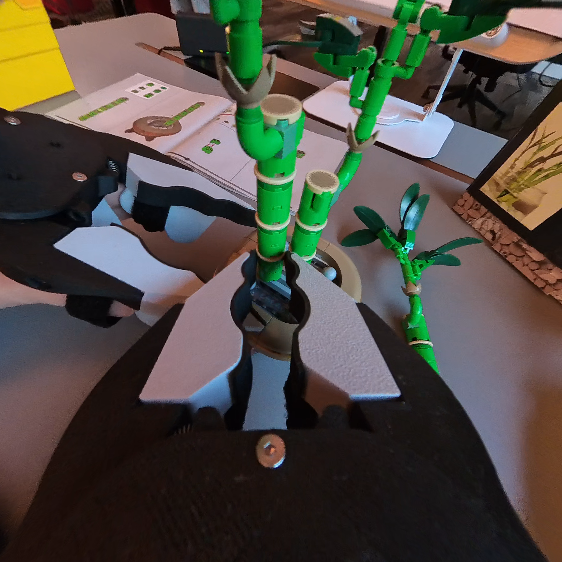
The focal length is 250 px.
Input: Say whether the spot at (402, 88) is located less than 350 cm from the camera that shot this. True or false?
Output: true
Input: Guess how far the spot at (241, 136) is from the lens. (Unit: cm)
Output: ~8 cm
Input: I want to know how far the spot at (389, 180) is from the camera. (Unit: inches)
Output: ~13 in
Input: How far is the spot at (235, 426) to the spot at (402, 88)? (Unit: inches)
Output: ~120 in
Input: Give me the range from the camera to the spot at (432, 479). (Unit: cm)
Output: ~5 cm
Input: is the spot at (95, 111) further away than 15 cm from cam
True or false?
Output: true
